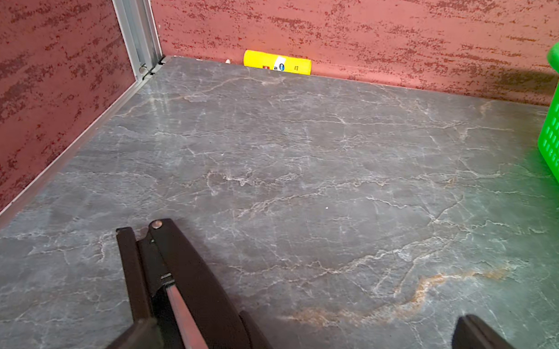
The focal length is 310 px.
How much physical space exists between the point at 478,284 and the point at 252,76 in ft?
1.08

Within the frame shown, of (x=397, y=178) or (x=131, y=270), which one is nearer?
(x=131, y=270)

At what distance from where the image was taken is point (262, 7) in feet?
1.33

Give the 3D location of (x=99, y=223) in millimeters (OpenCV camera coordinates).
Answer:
(-135, 34, 247)

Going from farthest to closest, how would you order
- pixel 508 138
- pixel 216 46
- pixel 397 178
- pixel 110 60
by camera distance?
pixel 216 46
pixel 110 60
pixel 508 138
pixel 397 178

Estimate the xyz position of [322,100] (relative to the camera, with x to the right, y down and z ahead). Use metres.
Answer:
(0.055, -0.085, 0.370)

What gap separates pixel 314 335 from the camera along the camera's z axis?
0.19 metres

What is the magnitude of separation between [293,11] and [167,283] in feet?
1.15

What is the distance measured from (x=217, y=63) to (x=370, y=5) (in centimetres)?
21.7

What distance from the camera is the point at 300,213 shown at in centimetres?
25.5

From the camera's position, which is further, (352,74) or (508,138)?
(352,74)

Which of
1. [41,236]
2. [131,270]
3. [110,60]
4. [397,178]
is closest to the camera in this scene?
[131,270]

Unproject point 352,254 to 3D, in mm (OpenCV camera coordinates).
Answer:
(56, 56, 229)

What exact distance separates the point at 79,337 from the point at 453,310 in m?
0.23

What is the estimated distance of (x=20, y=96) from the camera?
31.4 centimetres

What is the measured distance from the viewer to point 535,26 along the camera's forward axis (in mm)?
349

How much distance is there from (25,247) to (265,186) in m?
0.17

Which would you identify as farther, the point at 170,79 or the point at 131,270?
the point at 170,79

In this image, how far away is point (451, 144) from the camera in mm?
317

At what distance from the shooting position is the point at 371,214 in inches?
10.01

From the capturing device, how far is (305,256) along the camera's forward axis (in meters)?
0.23

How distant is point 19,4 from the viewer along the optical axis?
0.30 m
